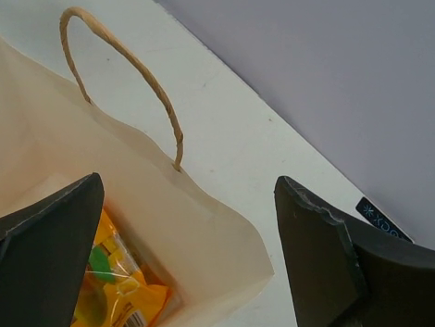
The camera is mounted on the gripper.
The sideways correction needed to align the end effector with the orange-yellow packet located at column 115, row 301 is 9.2 centimeters to the left.
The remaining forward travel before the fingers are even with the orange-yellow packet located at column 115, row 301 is 3.6 centimeters.
